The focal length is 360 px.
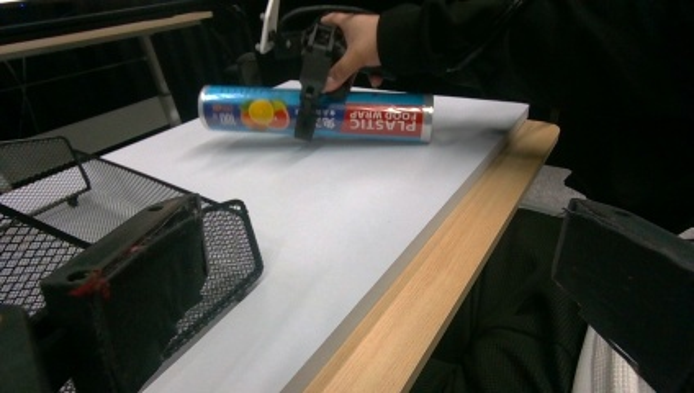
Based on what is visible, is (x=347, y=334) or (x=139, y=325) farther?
(x=347, y=334)

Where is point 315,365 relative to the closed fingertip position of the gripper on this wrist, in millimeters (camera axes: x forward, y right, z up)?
(112, -30, -100)

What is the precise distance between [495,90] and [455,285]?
0.232m

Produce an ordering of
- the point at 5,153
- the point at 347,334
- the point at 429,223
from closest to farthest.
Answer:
the point at 347,334 → the point at 429,223 → the point at 5,153

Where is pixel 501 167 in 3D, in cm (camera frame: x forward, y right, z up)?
(42.5, 18.5, 3.5)

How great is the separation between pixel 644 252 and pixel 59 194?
1.761 feet

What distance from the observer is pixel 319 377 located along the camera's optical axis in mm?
227

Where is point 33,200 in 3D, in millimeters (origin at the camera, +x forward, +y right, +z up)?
(415, -370, -4)

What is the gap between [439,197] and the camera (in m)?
0.357

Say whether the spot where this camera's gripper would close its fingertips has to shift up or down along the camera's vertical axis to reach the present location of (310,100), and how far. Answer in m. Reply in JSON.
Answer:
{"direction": "up", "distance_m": 0.120}

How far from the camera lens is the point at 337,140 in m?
0.503

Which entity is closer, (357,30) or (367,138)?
(357,30)

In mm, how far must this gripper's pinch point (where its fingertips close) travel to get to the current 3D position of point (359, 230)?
213

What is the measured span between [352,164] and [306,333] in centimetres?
23.9

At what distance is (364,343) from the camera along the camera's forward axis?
24.6 cm

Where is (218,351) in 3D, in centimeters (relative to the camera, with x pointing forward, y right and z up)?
(23.1, -8.4, -10.1)

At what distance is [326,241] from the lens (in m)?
0.316

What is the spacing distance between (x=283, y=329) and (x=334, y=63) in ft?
0.987

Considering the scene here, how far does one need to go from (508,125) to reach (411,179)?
196 millimetres

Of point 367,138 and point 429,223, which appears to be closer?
point 429,223

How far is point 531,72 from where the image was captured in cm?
35.7

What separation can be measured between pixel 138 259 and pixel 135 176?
1.051 feet

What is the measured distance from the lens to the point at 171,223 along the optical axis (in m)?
0.075

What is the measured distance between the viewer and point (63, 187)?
427mm

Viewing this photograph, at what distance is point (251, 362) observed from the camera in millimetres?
222

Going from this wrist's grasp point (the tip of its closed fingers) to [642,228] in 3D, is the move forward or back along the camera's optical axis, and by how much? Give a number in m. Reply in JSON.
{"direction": "back", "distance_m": 0.042}

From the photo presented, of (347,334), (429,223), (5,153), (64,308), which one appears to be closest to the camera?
(64,308)
